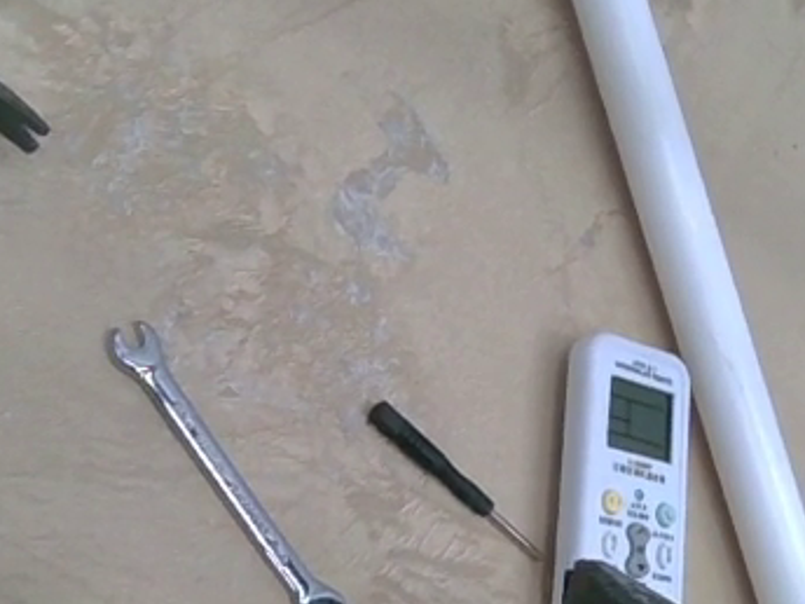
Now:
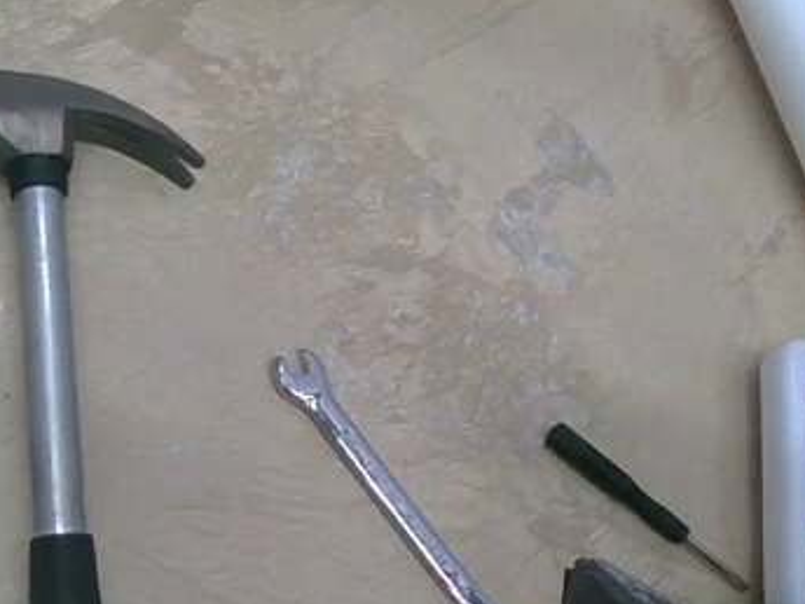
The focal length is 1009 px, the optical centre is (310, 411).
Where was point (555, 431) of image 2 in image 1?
[378, 409]
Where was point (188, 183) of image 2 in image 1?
[31, 148]
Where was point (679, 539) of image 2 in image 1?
[484, 513]
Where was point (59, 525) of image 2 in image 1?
out of view
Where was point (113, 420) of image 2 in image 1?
out of view
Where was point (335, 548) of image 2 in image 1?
[162, 517]
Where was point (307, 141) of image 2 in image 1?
[155, 110]
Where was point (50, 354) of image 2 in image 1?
out of view
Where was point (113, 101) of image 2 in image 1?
out of view
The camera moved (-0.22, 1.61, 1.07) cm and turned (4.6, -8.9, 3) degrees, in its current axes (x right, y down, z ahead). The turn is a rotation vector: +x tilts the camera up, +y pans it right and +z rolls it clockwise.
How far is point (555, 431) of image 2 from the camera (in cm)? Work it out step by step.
In image 1: (378, 409)
Lens distortion: small
With the camera's turn undone = (378, 409) rotated by (-4.6, 8.9, -3) degrees = (541, 483)
Parallax in y = 483 − 431 = 52 px
Pixels from centre = 483 − 411 = 72 px
Depth = (focal length × move down − pixels from centre × move ahead) ÷ parallax = (1009 × 1.61 − 72 × 1.07) ÷ 52 = (1624.49 − 77.04) ÷ 52 = 1547.45 ÷ 52 = 29.8 cm
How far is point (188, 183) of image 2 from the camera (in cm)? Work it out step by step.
In image 1: (31, 148)
Lens distortion: small
With the camera's turn undone = (31, 148) rotated by (-4.6, 8.9, -3) degrees = (187, 250)
Parallax in y = 250 − 183 = 67 px
Pixels from centre = 250 − 411 = -161 px
Depth = (focal length × move down − pixels from centre × move ahead) ÷ parallax = (1009 × 1.61 − (-161) × 1.07) ÷ 67 = (1624.49 − (-172.27)) ÷ 67 = 1796.76 ÷ 67 = 26.8 cm
